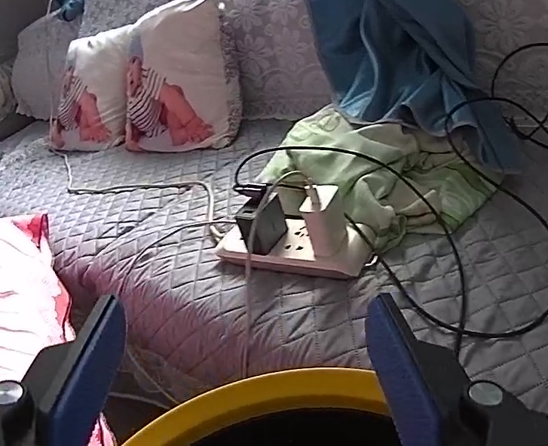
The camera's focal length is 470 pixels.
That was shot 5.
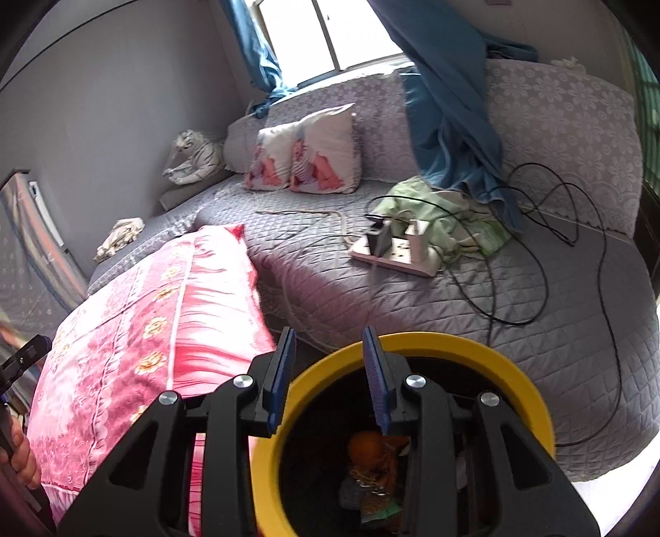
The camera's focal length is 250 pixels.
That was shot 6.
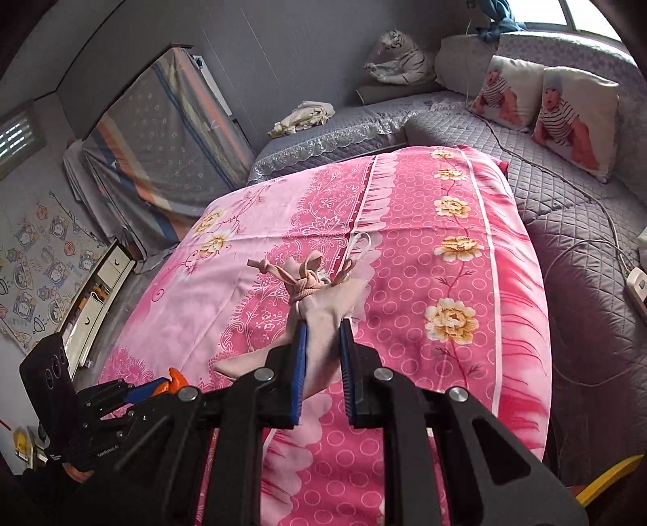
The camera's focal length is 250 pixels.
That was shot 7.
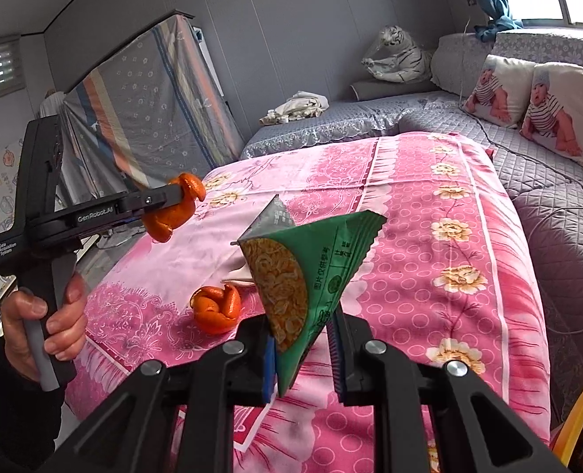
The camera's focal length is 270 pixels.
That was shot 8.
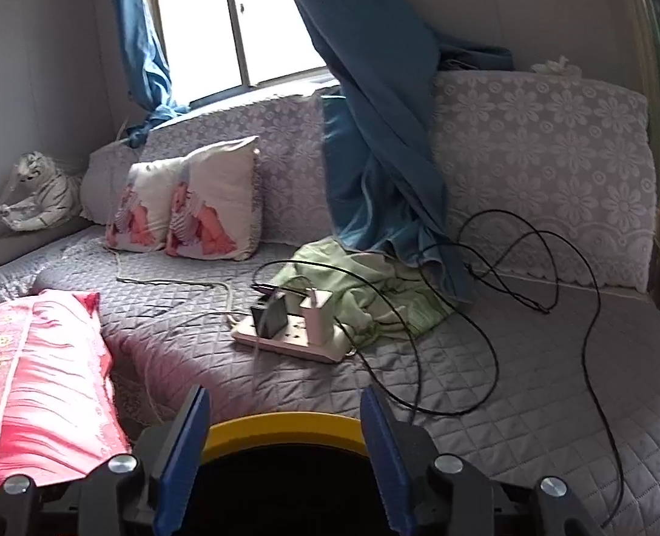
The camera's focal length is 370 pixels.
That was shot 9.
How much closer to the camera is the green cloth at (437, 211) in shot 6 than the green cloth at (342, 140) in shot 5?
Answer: 116 millimetres.
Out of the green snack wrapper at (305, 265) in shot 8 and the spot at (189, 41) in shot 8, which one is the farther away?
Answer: The spot at (189, 41) in shot 8.
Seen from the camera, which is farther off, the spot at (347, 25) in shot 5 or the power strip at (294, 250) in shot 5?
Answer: The spot at (347, 25) in shot 5.
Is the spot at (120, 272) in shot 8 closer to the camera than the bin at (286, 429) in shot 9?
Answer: No.
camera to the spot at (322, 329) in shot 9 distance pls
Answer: 535 millimetres.
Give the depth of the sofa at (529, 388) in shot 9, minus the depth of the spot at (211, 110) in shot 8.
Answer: -1408 millimetres.
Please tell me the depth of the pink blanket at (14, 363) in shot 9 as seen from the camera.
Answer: 351 millimetres.
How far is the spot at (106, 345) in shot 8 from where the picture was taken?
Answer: 305 millimetres.
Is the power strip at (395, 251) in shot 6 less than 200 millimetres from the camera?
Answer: No.
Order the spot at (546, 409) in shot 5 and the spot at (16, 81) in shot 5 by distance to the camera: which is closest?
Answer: The spot at (546, 409) in shot 5.
